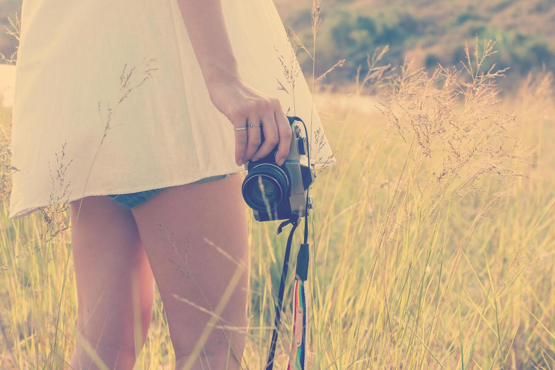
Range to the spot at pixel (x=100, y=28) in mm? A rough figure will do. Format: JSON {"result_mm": 863}
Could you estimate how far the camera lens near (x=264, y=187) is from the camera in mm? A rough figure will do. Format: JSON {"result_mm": 863}
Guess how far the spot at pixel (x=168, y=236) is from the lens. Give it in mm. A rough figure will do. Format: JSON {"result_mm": 853}
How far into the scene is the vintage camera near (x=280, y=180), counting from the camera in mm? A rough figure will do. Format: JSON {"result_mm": 848}
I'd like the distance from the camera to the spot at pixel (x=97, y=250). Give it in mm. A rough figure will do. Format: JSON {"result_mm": 952}
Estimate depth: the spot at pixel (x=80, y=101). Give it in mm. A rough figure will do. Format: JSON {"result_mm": 863}
